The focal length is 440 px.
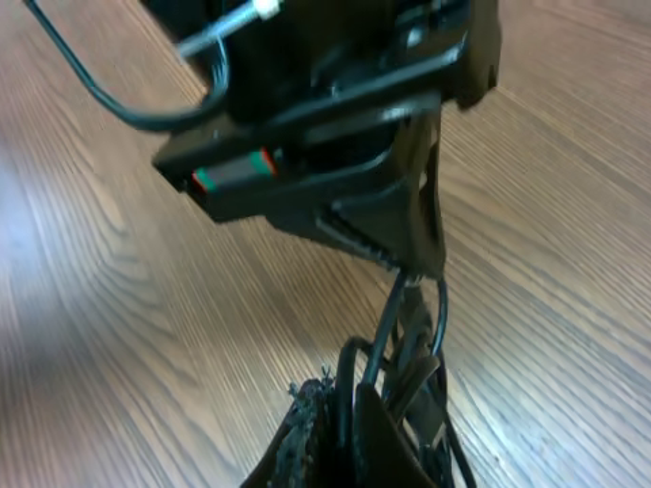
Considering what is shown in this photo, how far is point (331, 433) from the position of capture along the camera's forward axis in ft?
0.24

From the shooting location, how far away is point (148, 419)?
345mm

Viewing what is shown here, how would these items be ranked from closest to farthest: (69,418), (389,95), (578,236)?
(389,95)
(578,236)
(69,418)

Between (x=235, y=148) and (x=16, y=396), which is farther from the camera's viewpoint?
(x=16, y=396)

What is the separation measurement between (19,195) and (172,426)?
0.34 metres

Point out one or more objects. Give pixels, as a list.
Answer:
- cables [402,358]

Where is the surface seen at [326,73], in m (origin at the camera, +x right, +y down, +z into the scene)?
(0.000, -0.040, 0.103)

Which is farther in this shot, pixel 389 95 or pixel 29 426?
pixel 29 426

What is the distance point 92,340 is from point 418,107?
387 millimetres

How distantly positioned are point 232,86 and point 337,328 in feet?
0.85

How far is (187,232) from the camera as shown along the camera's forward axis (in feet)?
1.39

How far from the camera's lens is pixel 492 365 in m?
0.30

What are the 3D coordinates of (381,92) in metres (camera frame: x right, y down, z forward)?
(0.012, -0.033, 0.095)

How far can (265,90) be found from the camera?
10.5 centimetres

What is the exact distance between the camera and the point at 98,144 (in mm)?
521

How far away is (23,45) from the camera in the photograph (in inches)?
26.49

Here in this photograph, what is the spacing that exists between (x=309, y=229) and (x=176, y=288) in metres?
0.29

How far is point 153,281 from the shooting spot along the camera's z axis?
1.334 ft
